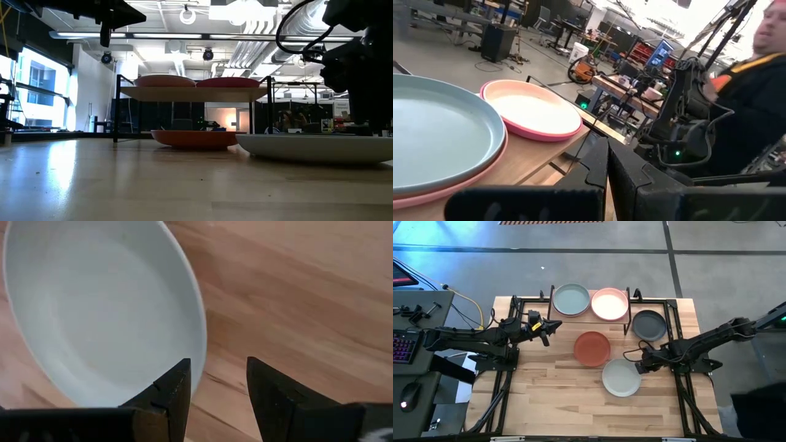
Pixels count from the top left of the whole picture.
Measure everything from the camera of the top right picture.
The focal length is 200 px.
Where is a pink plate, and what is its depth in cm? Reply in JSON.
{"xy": [533, 110], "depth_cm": 39.7}
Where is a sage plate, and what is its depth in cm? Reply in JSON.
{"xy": [436, 141], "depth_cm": 21.2}
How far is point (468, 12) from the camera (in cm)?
322.7
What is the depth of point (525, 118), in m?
0.36
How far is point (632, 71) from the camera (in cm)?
217.3
